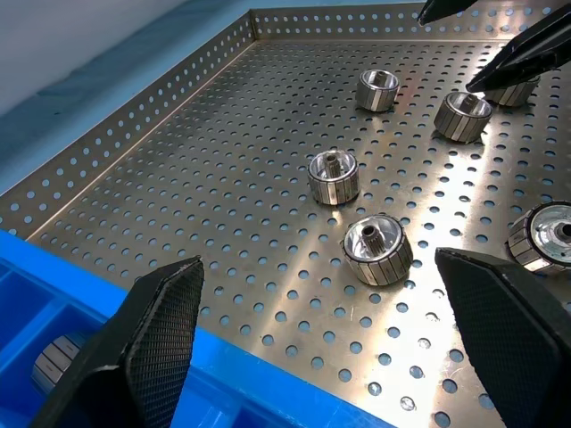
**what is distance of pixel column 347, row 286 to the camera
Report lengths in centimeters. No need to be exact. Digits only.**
21

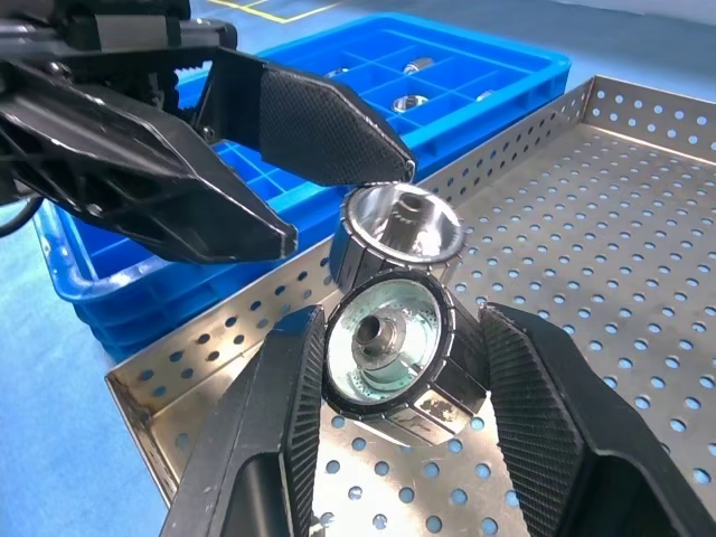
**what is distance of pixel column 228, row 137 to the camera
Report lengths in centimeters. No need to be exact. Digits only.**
14

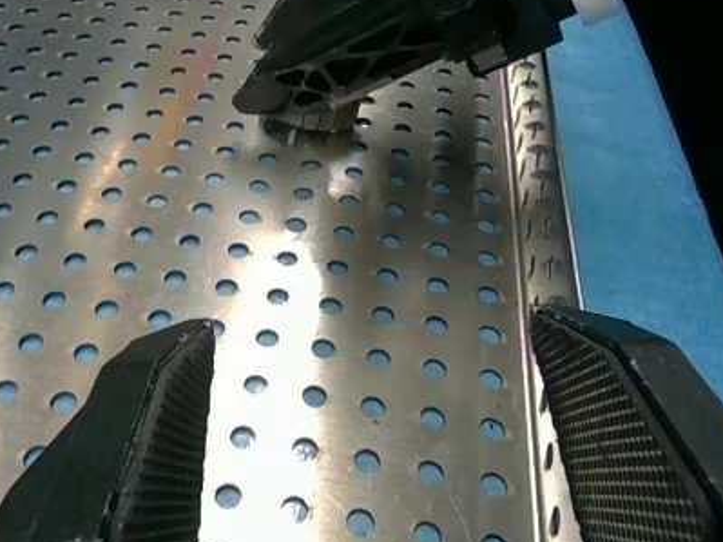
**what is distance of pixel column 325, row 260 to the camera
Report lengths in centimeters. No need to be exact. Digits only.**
21

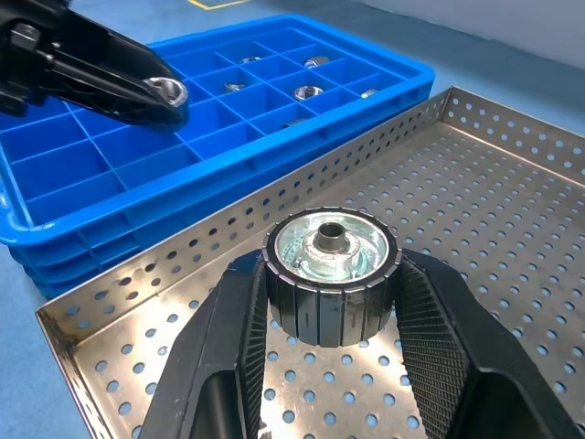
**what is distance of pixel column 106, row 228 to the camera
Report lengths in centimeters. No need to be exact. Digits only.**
21

